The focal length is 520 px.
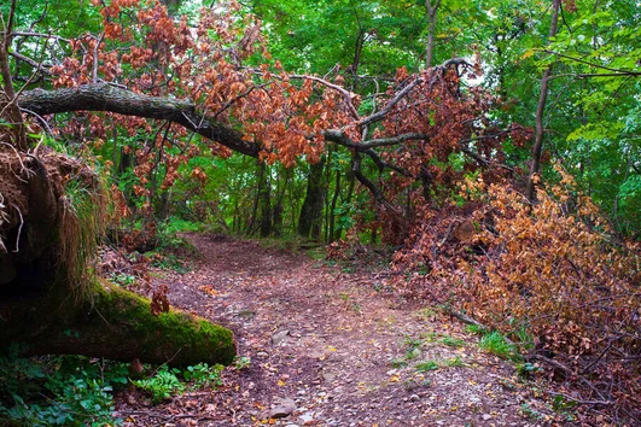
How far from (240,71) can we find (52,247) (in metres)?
4.92

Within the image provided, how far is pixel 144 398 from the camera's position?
4.66 metres

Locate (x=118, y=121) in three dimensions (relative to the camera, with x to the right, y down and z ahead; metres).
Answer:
(-3.65, -1.67, 9.30)

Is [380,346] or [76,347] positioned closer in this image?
[76,347]

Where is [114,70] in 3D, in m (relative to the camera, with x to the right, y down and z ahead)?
(-3.23, -2.24, 8.03)

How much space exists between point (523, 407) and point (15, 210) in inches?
163

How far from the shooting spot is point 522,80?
11.2m

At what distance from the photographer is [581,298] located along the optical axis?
546 centimetres

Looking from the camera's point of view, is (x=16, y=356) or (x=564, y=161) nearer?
(x=16, y=356)

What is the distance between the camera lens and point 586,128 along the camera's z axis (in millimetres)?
6569

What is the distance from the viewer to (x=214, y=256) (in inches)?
491

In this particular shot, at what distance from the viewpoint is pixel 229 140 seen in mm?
8789

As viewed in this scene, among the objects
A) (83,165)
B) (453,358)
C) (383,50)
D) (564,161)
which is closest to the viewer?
(83,165)

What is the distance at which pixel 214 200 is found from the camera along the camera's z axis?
21226mm

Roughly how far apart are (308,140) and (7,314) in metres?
4.98

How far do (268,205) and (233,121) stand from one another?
8322 millimetres

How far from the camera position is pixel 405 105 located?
32.8 feet

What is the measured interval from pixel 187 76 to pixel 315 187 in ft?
24.7

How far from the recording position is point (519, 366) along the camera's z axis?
5.09 m

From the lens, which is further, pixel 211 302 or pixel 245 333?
pixel 211 302

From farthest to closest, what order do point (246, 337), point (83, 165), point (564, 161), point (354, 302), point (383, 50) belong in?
point (383, 50) → point (564, 161) → point (354, 302) → point (246, 337) → point (83, 165)

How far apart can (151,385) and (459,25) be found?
39.2 ft

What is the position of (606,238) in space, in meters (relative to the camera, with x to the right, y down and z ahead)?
(3.14, 0.27, 5.69)
